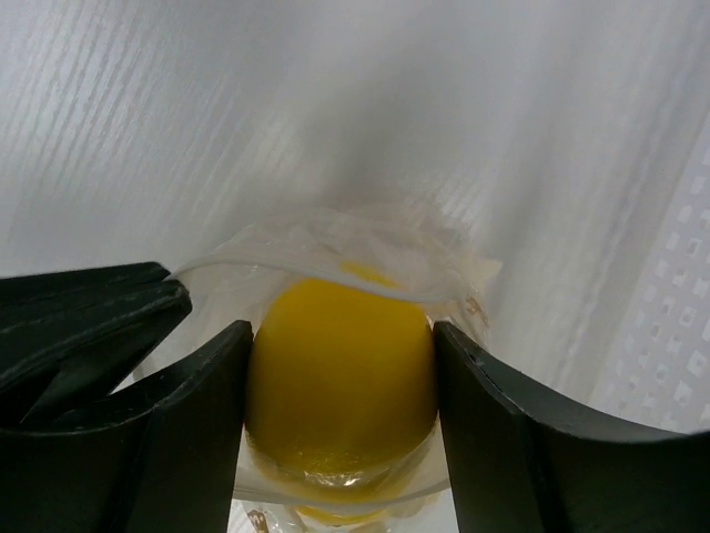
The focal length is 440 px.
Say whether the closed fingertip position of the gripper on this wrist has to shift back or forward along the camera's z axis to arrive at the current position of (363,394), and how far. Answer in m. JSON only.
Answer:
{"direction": "back", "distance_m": 0.034}

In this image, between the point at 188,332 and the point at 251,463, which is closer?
the point at 251,463

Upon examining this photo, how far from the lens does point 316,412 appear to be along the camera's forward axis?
11.5 cm

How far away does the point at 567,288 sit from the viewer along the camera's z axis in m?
0.18

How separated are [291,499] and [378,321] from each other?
0.06 metres

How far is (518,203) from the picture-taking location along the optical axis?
173 millimetres

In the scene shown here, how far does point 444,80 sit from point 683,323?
0.380 feet

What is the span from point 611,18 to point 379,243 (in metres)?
0.12

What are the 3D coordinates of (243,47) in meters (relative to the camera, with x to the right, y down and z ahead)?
(-0.039, -0.079, 0.152)

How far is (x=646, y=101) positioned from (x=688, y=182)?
0.114ft

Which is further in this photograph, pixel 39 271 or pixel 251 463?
pixel 39 271

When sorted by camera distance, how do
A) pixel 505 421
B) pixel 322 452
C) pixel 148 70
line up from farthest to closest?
pixel 148 70 > pixel 322 452 > pixel 505 421

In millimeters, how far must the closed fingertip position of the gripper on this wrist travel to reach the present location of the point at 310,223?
45

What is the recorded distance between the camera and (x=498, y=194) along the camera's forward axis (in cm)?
17.2

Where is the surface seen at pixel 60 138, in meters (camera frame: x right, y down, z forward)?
(-0.108, -0.048, 0.157)

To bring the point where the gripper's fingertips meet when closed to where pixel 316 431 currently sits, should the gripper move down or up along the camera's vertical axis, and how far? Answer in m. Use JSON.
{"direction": "down", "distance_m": 0.022}

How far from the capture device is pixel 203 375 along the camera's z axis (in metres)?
0.09

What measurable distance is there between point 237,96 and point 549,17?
0.382 ft

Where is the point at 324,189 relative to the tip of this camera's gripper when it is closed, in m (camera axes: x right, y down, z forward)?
(-0.008, -0.051, 0.019)

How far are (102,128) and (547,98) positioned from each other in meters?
0.17

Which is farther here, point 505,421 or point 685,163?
point 685,163

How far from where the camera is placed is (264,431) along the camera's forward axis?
0.384 ft

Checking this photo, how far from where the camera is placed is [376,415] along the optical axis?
11.6cm

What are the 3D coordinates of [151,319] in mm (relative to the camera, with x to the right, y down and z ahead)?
(-46, 11, 97)

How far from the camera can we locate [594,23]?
157mm

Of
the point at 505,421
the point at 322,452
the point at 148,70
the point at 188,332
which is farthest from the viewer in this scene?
the point at 188,332

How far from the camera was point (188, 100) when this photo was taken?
156 millimetres
